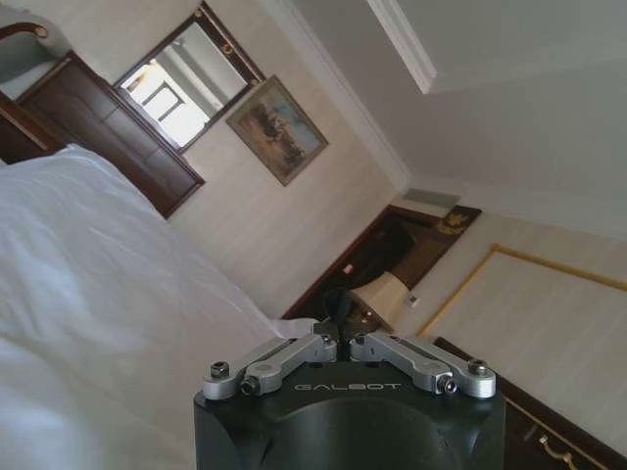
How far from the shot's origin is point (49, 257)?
41.6cm

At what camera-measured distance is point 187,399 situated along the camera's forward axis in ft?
1.30

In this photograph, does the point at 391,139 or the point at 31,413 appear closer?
the point at 31,413

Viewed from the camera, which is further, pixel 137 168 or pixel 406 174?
pixel 406 174

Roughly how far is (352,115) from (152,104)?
1807 millimetres

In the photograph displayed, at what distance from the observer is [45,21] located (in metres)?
2.16

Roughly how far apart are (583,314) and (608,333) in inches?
6.18

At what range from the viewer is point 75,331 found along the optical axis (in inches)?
14.05

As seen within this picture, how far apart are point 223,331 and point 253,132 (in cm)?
292.0

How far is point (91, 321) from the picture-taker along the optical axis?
0.38 metres

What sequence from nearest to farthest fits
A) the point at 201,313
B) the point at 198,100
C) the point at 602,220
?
the point at 201,313
the point at 602,220
the point at 198,100

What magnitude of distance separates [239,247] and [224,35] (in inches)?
70.49

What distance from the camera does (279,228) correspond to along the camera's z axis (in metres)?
3.73

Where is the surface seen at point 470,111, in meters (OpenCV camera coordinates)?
(1.090, -0.920, 2.712)

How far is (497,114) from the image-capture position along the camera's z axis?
2552mm

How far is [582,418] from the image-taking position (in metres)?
1.75

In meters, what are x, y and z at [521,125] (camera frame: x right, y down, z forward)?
(1.324, -0.746, 2.474)

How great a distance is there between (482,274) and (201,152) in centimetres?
243.3

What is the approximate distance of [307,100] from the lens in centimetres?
355.5

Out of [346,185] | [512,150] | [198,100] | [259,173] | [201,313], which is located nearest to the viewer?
[201,313]

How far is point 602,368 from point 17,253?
7.520 ft

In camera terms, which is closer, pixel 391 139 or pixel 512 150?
pixel 512 150

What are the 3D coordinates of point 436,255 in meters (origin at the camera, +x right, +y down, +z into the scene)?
(0.963, 0.110, 3.092)
